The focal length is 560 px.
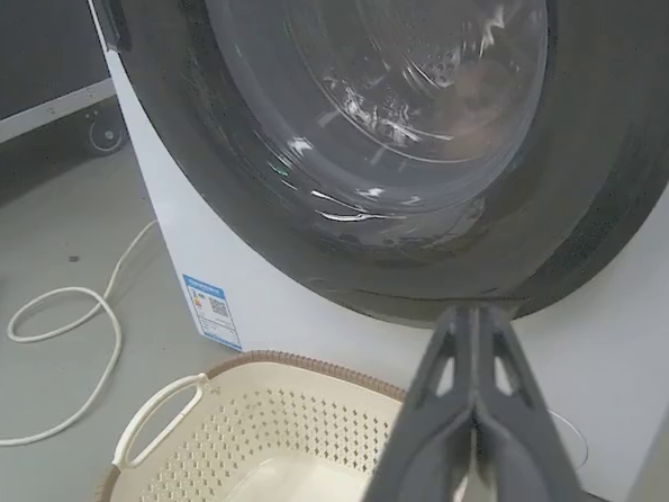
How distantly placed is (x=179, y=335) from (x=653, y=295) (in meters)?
0.703

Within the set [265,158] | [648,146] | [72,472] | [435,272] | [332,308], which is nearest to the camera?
[648,146]

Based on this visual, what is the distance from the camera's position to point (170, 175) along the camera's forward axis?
0.667 m

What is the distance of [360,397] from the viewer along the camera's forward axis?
1.919ft

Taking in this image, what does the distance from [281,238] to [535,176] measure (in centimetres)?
26.9

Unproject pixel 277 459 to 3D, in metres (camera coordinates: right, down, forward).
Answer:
(-0.069, 0.250, 0.674)

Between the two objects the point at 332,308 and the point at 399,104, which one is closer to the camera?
the point at 399,104

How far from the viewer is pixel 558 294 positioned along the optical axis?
384 millimetres

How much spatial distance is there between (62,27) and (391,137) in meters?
0.981

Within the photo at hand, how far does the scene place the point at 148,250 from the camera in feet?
3.630

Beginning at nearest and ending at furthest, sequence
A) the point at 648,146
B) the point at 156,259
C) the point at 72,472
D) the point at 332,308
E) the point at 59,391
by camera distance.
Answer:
the point at 648,146 → the point at 332,308 → the point at 72,472 → the point at 59,391 → the point at 156,259

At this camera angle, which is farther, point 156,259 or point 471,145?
point 156,259

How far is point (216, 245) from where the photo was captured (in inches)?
27.21

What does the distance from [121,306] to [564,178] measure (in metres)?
0.807

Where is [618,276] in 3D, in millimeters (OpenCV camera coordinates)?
(220, 18, 398)

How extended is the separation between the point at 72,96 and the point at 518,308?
1.172 m

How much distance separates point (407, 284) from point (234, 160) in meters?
0.203

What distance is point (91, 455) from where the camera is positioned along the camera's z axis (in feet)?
2.406

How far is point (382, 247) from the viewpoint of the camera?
48.5 centimetres

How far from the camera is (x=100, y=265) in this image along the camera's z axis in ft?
3.560

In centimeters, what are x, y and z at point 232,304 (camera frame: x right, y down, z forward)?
(-12.7, 6.9, 74.3)

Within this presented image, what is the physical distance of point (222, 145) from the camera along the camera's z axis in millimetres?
554

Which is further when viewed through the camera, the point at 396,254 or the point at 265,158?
the point at 265,158
